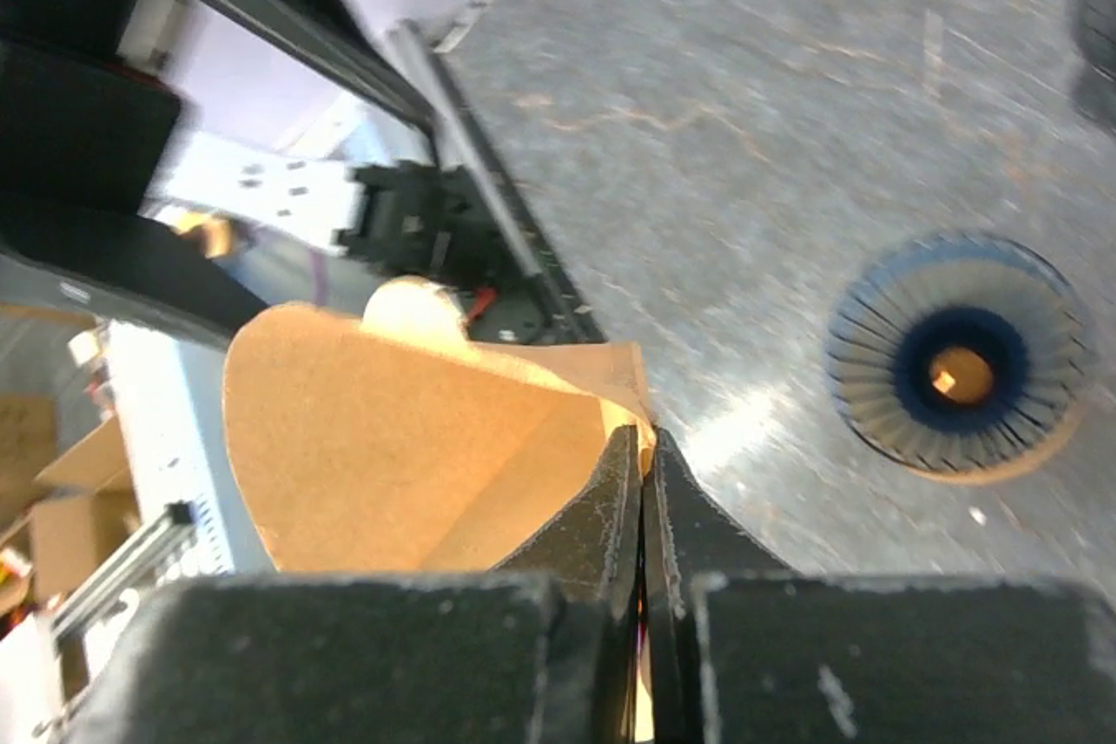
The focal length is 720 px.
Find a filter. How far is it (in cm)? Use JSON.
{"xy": [959, 329], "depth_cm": 32.7}
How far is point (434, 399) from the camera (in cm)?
15.2
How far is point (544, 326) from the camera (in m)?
0.600
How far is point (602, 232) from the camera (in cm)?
59.4
